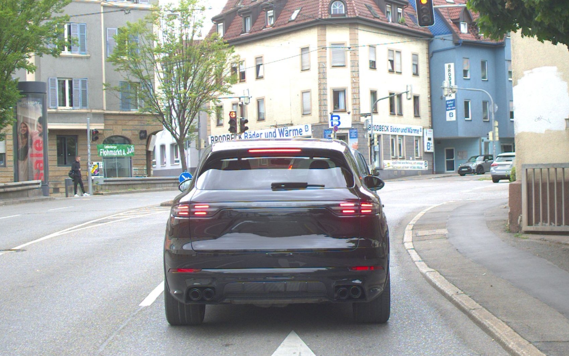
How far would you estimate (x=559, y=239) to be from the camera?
18486 millimetres

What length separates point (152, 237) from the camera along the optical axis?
21391 mm

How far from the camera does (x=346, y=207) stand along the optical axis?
9274 millimetres

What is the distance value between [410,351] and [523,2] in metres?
6.03

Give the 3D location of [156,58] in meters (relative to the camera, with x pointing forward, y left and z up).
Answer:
(66.63, 7.39, 6.85)

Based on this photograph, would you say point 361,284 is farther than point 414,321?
No

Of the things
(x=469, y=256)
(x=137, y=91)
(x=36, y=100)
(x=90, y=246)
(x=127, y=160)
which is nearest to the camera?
(x=469, y=256)

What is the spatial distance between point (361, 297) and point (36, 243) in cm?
1227

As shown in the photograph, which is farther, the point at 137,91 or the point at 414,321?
the point at 137,91

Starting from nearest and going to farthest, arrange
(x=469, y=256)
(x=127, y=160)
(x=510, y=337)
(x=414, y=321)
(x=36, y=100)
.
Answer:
1. (x=510, y=337)
2. (x=414, y=321)
3. (x=469, y=256)
4. (x=36, y=100)
5. (x=127, y=160)

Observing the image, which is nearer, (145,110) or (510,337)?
(510,337)

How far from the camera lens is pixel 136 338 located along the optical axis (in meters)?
9.76

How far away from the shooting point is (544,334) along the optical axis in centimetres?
909

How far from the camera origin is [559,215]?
1886 cm

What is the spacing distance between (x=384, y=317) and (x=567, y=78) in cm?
1026

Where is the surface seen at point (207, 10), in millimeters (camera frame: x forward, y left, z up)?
(63696, 4270, 9176)

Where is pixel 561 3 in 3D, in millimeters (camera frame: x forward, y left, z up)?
(12746, -3060, 1917)

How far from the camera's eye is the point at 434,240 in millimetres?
19397

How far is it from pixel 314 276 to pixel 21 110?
37.2 m

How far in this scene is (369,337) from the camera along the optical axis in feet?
31.5

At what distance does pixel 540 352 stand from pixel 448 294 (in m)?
4.11

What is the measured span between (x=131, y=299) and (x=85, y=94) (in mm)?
56673

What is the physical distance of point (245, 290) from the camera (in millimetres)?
9186
